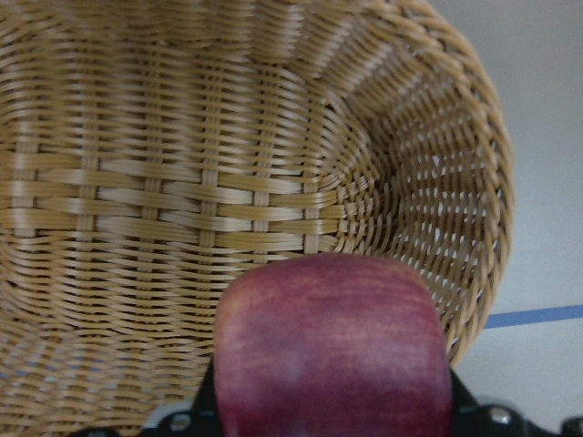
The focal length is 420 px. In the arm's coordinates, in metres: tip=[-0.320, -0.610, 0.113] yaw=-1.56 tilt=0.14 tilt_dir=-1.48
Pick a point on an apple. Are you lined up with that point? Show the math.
Apple: at (331, 345)
Going straight down, the gripper lands at: (287, 292)
Gap right in the picture ≈ -0.002 m
Gap up in the picture ≈ 0.019 m, ignoring height (the point only appears below the landing spot because of the viewpoint)
Picture right, in the arm's axes = (cos(yaw), sin(yaw)) = (cos(-1.56), sin(-1.56)) = (0.011, -1.000)
Picture up, in the arm's axes = (-sin(yaw), cos(yaw)) = (1.000, 0.011)
Move = gap right · picture right + gap up · picture up = -0.002 · (0.011, -1.000) + 0.019 · (1.000, 0.011) = (0.019, 0.002) m
Goal = tip + move = (-0.320, -0.610) + (0.019, 0.002) = (-0.301, -0.608) m
Distance to move = √(0.019² + 0.002²) = 0.019 m
Lined up (within 0.02 m)? 0.019 < 0.02, so yes
